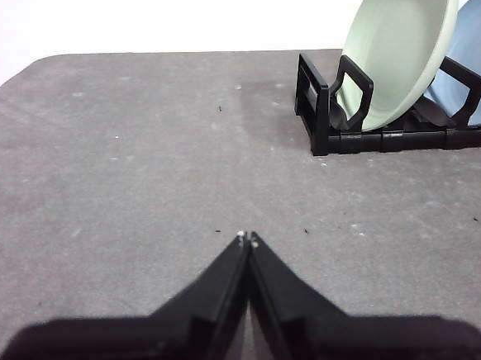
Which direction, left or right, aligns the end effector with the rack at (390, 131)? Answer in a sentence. In this image, the rack at (390, 131) sits on the gripper's right.
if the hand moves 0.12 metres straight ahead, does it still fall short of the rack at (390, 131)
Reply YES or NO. YES
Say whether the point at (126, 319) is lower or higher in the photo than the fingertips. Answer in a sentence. The point at (126, 319) is lower in the photo.
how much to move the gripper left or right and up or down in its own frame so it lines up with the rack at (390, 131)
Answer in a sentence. Aligning the claw with the rack at (390, 131) in the gripper's frame takes 0.156 metres to the right and 0.034 metres down.
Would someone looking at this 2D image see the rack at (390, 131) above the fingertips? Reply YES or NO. YES.
